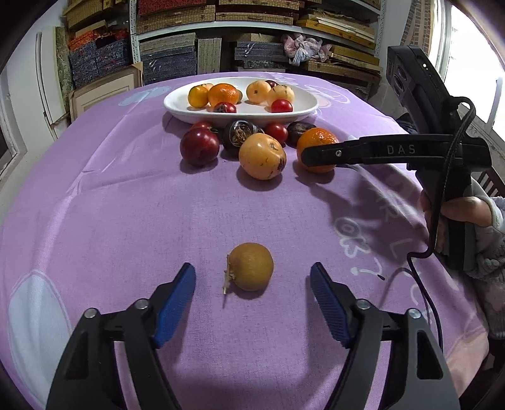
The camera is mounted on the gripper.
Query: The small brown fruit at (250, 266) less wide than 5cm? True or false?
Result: true
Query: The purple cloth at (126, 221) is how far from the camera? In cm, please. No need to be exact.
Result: around 14cm
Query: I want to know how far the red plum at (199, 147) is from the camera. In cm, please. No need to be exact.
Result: around 17cm
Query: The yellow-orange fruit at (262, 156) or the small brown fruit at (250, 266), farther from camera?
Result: the yellow-orange fruit
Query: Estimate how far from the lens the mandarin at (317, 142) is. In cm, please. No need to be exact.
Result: around 17cm
